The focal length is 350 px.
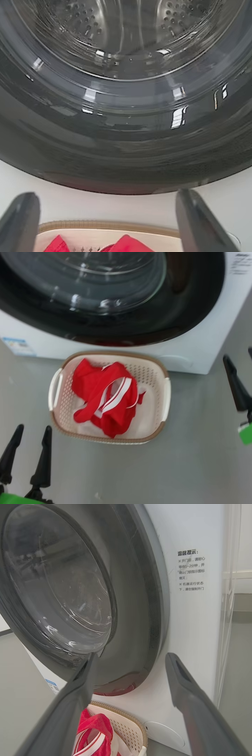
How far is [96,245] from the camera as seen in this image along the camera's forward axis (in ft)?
1.611

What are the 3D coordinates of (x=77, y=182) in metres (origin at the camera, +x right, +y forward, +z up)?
(-0.058, 0.417, -0.069)

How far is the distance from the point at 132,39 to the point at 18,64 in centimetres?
12.6

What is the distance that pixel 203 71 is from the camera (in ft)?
1.296

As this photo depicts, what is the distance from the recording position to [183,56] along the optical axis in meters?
0.391

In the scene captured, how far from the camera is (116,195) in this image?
1.545 ft

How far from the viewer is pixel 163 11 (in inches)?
14.63

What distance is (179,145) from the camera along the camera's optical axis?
38.9 centimetres

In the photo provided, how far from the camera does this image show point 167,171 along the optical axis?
0.402 metres

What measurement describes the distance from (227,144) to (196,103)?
5.7 centimetres

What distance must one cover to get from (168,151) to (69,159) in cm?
11.2

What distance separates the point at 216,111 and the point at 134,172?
0.114 metres

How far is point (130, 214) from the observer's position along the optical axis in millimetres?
492

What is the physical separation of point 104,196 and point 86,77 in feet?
0.553

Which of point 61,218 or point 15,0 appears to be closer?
point 15,0

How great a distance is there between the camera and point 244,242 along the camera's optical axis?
0.526 meters

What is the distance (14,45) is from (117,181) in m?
0.191

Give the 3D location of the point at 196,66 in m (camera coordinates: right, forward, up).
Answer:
(0.079, 0.394, 0.066)

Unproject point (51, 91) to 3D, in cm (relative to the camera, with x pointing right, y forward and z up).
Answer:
(-8.3, 39.0, 3.8)
